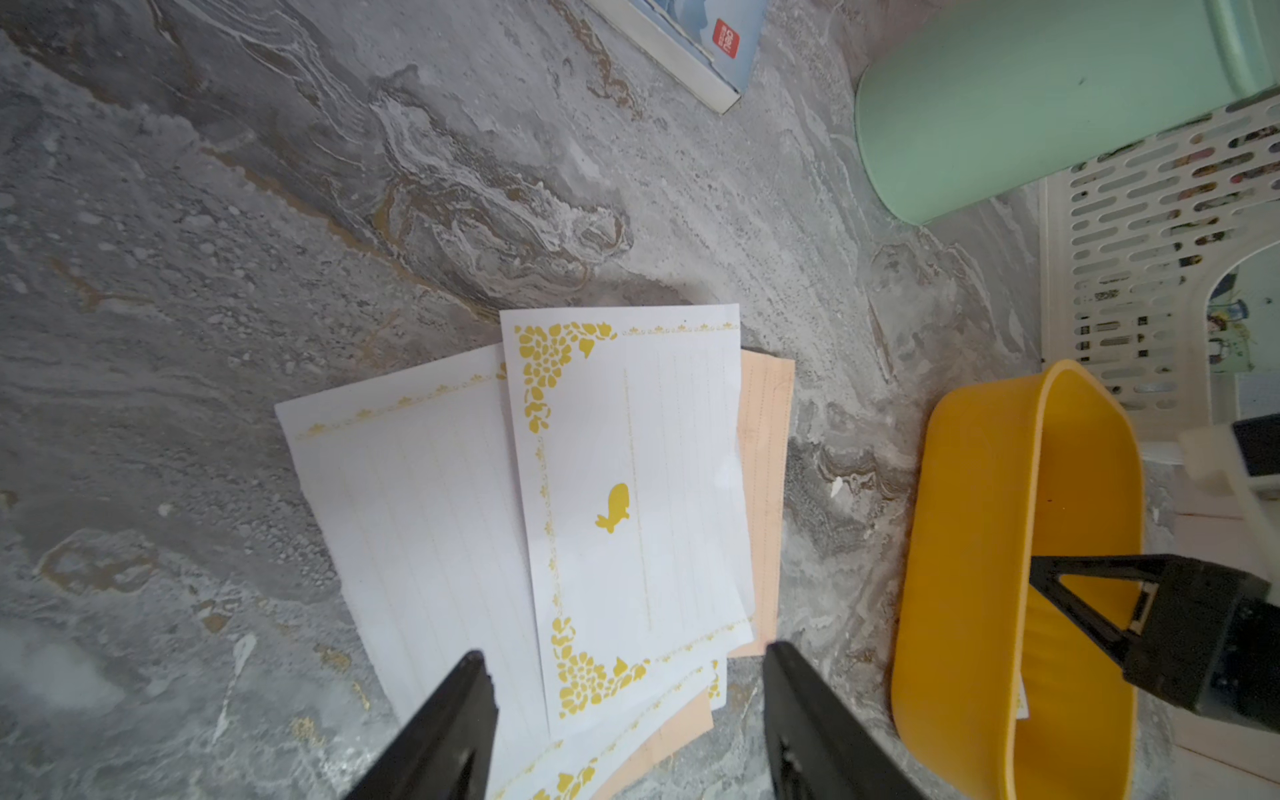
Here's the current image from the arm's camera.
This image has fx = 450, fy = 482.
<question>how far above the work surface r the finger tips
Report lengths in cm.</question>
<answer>8.4</answer>
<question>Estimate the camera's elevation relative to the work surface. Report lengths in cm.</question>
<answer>17.1</answer>
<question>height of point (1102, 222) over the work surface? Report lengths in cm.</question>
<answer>3.7</answer>
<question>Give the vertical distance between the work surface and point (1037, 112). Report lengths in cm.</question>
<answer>7.9</answer>
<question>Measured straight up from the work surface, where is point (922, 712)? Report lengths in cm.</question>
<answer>2.9</answer>
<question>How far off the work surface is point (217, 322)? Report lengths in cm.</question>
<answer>0.0</answer>
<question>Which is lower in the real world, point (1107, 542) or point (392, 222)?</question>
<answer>point (392, 222)</answer>
